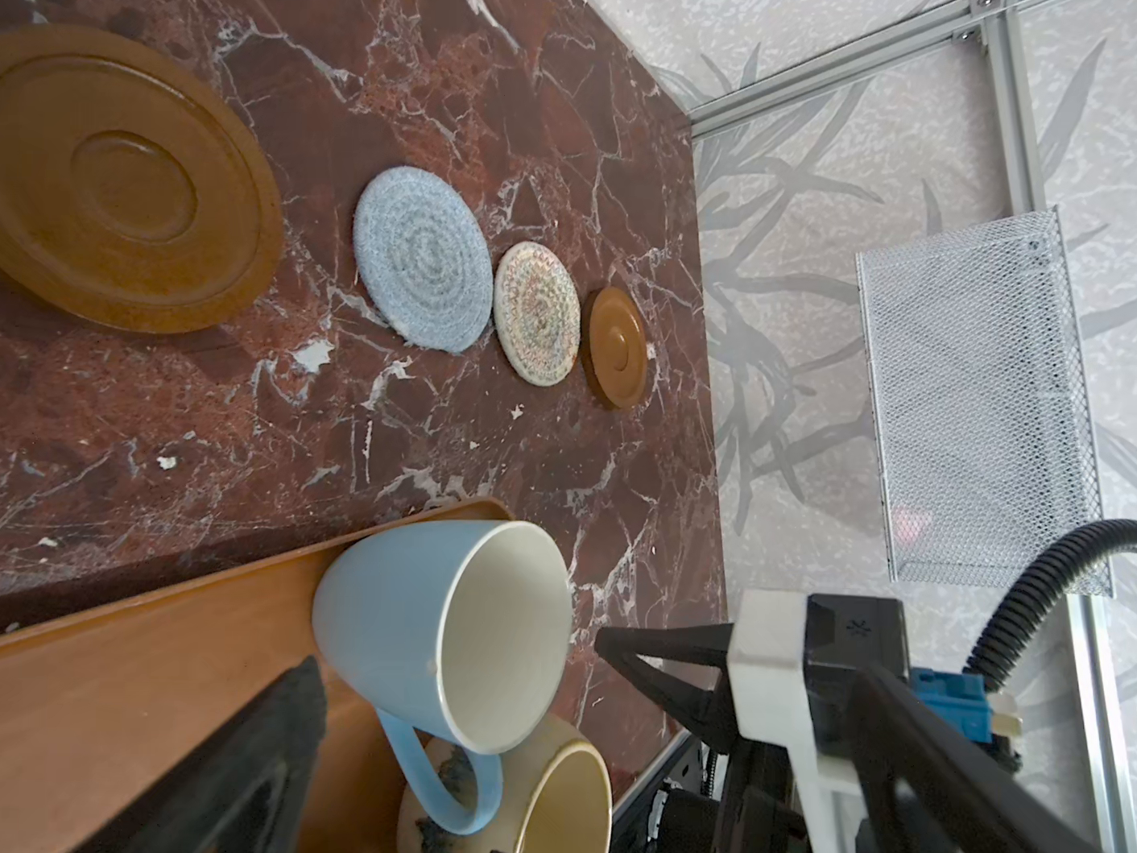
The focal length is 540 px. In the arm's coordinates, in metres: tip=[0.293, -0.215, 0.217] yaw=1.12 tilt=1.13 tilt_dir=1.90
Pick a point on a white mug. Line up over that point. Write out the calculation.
White mug: pixel (443, 612)
Going straight down, the gripper lands at: (136, 610)
Gap right in the image ≈ 0.061 m
Gap up in the image ≈ -0.002 m
Image right, in the arm's axes = (cos(yaw), sin(yaw)) = (cos(1.12), sin(1.12)) = (0.436, 0.900)
Image up, in the arm's axes = (-sin(yaw), cos(yaw)) = (-0.900, 0.436)
Move = gap right * image right + gap up * image up = 0.061 * (0.436, 0.900) + (-0.002) * (-0.900, 0.436) = (0.028, 0.054) m
Goal = tip + move = (0.293, -0.215) + (0.028, 0.054) = (0.321, -0.161) m
Length of the move = sqrt(0.028^2 + 0.054^2) = 0.061 m
Lined up to begin with (within 0.02 m)? 0.061 >= 0.02, so no
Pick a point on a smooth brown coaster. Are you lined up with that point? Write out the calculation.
Smooth brown coaster: pixel (105, 175)
Going straight down, the gripper lands at: (136, 610)
Gap right in the image ≈ -0.030 m
Gap up in the image ≈ 0.149 m
Image right, in the arm's axes = (cos(yaw), sin(yaw)) = (cos(1.12), sin(1.12)) = (0.436, 0.900)
Image up, in the arm's axes = (-sin(yaw), cos(yaw)) = (-0.900, 0.436)
Move = gap right * image right + gap up * image up = -0.030 * (0.436, 0.900) + 0.149 * (-0.900, 0.436) = (-0.147, 0.038) m
Goal = tip + move = (0.293, -0.215) + (-0.147, 0.038) = (0.146, -0.177) m
Length of the move = sqrt((-0.147)^2 + 0.038^2) = 0.152 m
Lined up (within 0.02 m)? 0.152 >= 0.02, so no
